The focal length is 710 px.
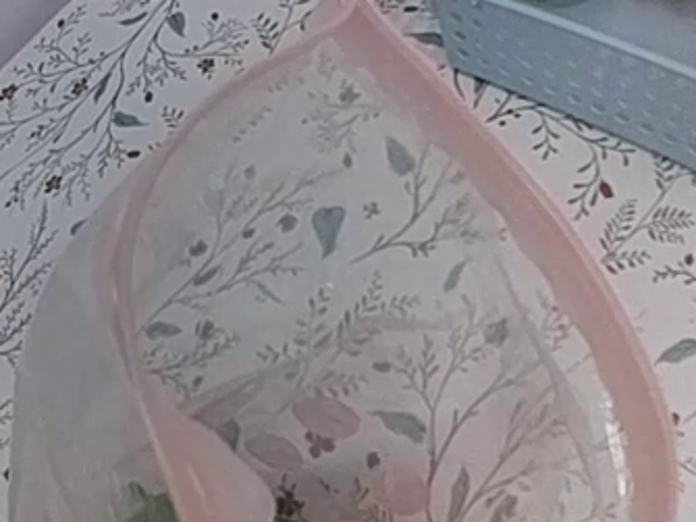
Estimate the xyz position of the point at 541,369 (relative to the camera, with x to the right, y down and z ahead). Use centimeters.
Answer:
(9.6, 5.2, 33.9)

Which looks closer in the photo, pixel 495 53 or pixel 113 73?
pixel 495 53

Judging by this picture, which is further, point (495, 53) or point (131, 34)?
point (131, 34)

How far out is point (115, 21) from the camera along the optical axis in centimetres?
53.3

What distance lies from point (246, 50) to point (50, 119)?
159mm

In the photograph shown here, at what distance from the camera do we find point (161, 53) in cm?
50.2

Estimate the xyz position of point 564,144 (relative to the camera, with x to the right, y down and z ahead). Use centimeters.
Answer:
(12.7, -6.6, 39.8)

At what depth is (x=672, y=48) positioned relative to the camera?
0.41 meters

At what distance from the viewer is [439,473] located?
327 millimetres

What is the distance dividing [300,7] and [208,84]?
0.09 metres

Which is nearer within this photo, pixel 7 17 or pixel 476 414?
pixel 476 414

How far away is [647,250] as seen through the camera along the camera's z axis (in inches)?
14.15

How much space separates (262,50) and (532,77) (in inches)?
7.63

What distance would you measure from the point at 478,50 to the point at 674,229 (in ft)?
0.49

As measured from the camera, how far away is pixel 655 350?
33.4 cm

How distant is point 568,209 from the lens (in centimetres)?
37.9

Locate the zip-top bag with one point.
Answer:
[433,369]

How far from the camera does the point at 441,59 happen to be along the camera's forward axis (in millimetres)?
444
